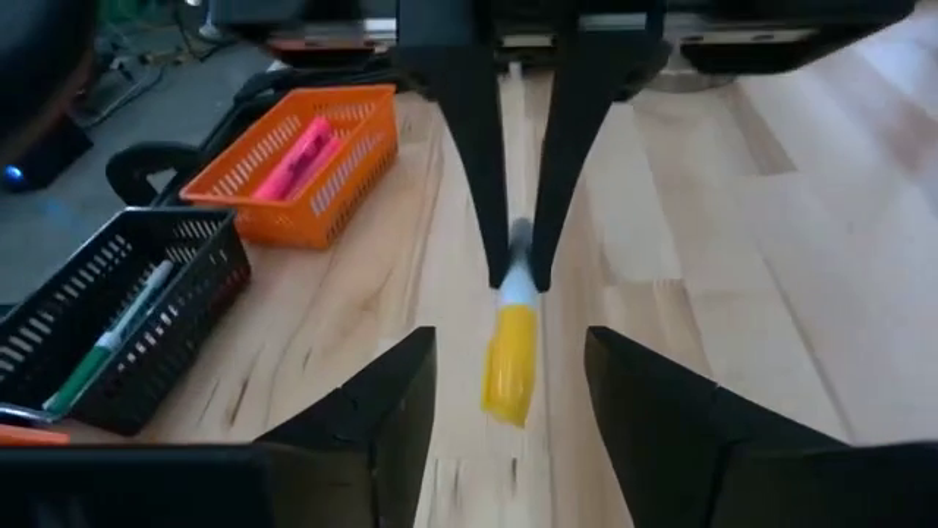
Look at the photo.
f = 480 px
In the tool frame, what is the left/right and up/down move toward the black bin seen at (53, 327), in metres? The in-plane displacement from the gripper axis to the black bin seen at (53, 327) amounts to 0.284 m to the left and 0.086 m down.
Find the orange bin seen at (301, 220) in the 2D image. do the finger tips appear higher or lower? The finger tips are lower in the 2D image.
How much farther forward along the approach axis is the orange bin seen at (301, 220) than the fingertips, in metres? That'd be 0.218 m.
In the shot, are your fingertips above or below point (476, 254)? The fingertips appear below point (476, 254) in the shot.
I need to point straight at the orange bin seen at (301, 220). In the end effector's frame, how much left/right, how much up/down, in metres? To line the gripper up with the orange bin seen at (301, 220) in its own frame, it should move 0.128 m to the left and 0.025 m down.
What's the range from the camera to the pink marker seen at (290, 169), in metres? The depth is 0.383 m.
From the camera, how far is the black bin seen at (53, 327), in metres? The black bin seen at (53, 327) sits about 0.306 m away.
